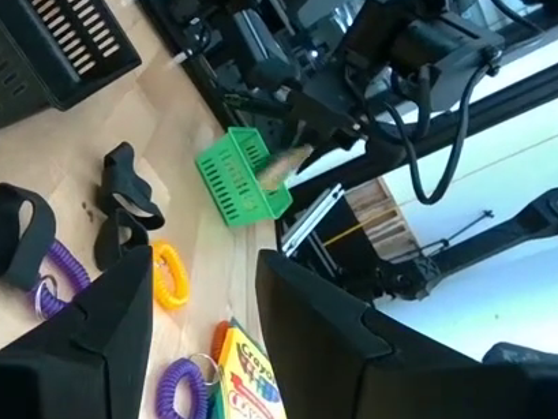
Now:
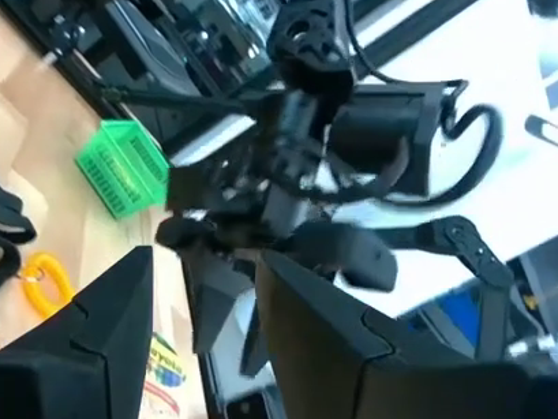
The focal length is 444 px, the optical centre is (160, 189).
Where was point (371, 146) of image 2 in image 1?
moved
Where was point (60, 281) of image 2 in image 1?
[176, 272]
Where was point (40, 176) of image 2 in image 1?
[164, 169]
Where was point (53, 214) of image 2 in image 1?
[173, 208]
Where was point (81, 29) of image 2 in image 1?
[210, 33]
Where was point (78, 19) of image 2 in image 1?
[209, 22]
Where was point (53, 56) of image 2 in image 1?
[184, 56]
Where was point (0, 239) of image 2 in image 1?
[133, 220]
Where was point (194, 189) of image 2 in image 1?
moved
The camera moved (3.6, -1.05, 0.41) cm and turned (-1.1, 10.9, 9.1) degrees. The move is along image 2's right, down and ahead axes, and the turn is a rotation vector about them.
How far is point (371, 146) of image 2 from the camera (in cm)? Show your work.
Match in image 1: it moved, so can't triangulate
Depth by eye: about 30.5 cm
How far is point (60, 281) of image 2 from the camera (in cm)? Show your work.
Match in image 1: (176, 272)
Lens distortion: small
With the camera's turn undone = (176, 272) rotated by (1.1, -10.9, -9.1) degrees = (104, 267)
Shift in x = 104 - 60 = 44 px
Pixels from centre = 104 - 160 = -56 px
Depth = (focal length * move right - pixels from centre * move ahead) / shift = (444 * 3.6 - (-56) * 0.41) / 44 = (1598.4 - (-22.96)) / 44 = 1621.36 / 44 = 36.8 cm
